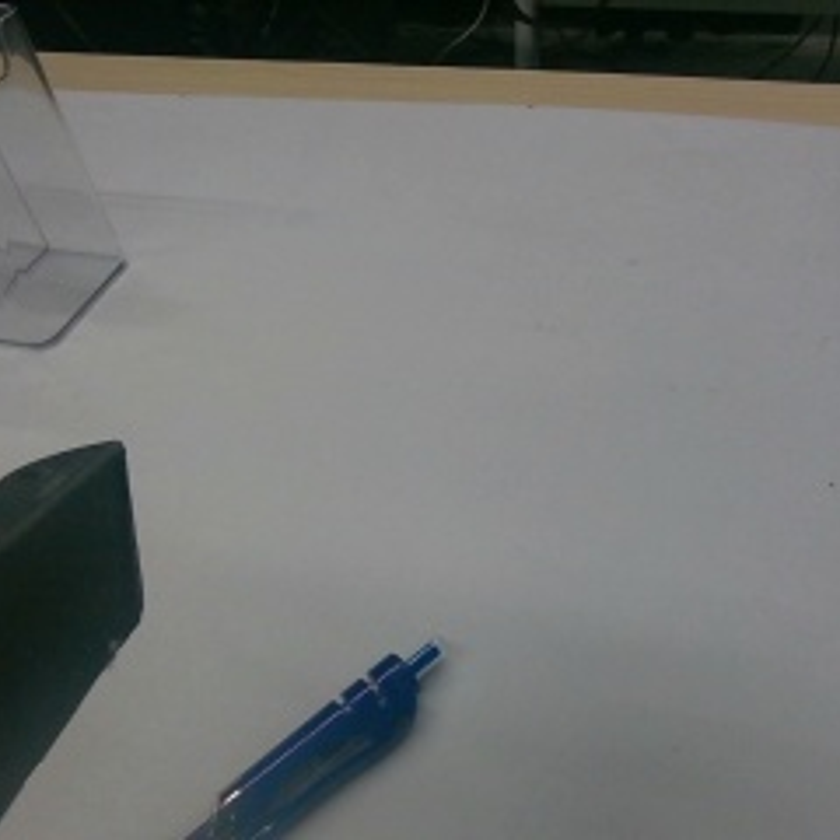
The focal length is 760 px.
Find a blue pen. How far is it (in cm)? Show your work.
Position in the image: (355, 729)
Edges: (302, 729), (344, 780)
Apparent size = √((344 − 302)² + (780 − 729)²) = 66 px
Actual size ≈ 1.5 cm
Distance = focal length × actual size / apparent size = 760 × 1.5 / 66 = 17.3 cm
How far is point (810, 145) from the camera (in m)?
0.341
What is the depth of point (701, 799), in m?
0.163
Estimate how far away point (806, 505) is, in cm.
21.2
